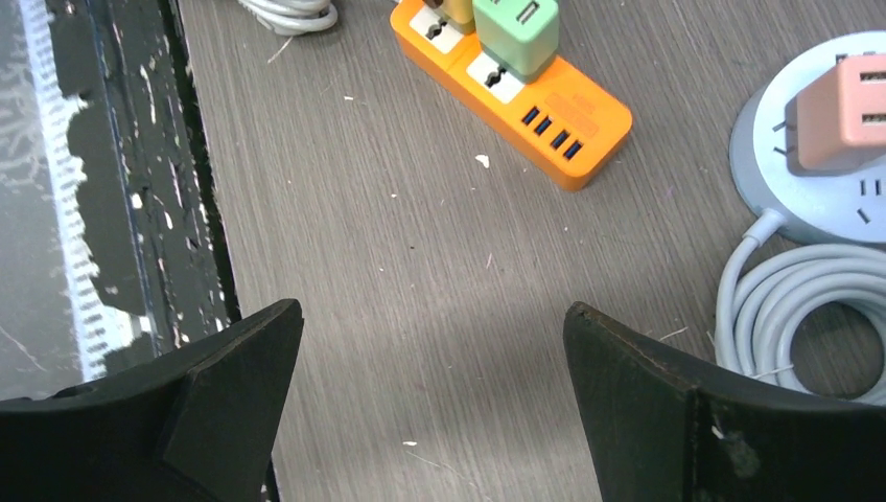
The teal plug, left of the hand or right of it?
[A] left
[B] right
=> B
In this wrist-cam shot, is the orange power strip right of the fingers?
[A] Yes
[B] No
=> A
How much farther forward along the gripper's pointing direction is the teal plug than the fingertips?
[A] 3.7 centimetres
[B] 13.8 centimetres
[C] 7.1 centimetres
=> B
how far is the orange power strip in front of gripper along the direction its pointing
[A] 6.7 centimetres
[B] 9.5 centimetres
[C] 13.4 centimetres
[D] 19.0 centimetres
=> C
